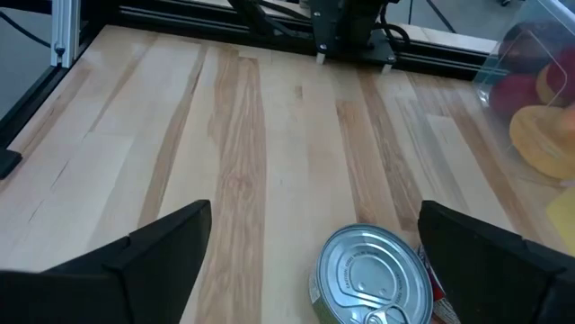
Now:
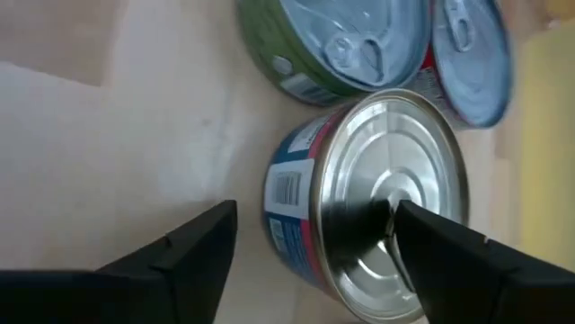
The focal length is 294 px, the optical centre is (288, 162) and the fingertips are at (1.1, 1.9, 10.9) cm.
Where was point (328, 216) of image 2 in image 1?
out of view
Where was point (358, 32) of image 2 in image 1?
[382, 305]
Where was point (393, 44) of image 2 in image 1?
[409, 301]
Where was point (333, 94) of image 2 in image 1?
out of view
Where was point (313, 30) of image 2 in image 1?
[353, 317]
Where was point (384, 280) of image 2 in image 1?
out of view
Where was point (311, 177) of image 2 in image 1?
out of view
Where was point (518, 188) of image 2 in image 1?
out of view
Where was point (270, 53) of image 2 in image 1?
out of view
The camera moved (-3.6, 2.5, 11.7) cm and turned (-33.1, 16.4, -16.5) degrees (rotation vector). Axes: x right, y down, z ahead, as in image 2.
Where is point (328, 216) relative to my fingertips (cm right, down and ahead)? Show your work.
Same point in image 1: out of view, so can't triangulate
Depth ≈ 8.7 cm
Right of the camera = (x - centre x) × depth / focal length = (328 - 288) × 8.7 / 294 = 1.2 cm
Down from the camera = (y - centre y) × depth / focal length = (216 - 162) × 8.7 / 294 = 1.6 cm
Offset = (right, down, depth) - fingertips = (1.2, 1.6, 8.7) - (1.1, 1.9, 10.9) = (0.1, -0.3, -2.2) cm
Is that point where the fingertips would close? maybe
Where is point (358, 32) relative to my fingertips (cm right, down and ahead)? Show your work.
Same point in image 1: (382, 305)
Lens distortion: small
Without the rotation = (382, 305) rotated by (33.1, -16.4, 16.5) degrees = (274, 131)
Shift in y = 131 - 32 = 99 px
Pixels from centre = 131 - 162 = -31 px
Depth = (focal length × move down - pixels from centre × move ahead) / shift = (294 × 2.5 - (-31) × 11.7) / 99 = (735 - (-362.7)) / 99 = 1097.7 / 99 = 11.1 cm
Right of the camera = (x - centre x) × depth / focal length = (358 - 288) × 11.1 / 294 = 2.6 cm
Down from the camera = (y - centre y) × depth / focal length = (32 - 162) × 11.1 / 294 = -4.9 cm
Offset = (right, down, depth) - fingertips = (2.6, -4.9, 11.1) - (1.1, 1.9, 10.9) = (1.5, -6.8, 0.2) cm
Is that point where the fingertips would close? no
